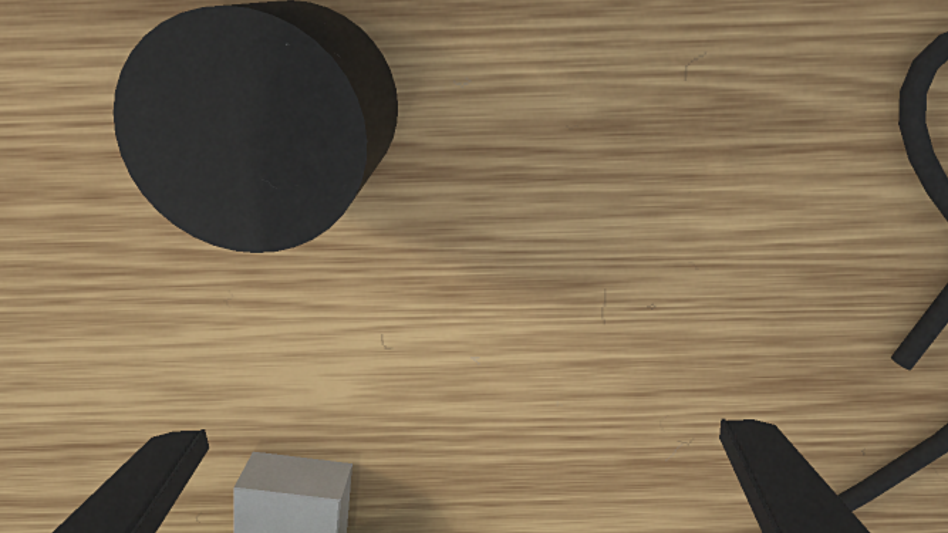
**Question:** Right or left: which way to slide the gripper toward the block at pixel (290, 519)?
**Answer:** left

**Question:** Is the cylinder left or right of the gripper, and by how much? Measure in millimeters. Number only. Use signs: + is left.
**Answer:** +42

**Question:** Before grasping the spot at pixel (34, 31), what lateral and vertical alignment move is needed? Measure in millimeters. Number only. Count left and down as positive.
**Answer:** [+109, -59]

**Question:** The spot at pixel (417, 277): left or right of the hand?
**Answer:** left

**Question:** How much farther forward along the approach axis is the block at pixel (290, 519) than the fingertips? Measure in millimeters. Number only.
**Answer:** 57

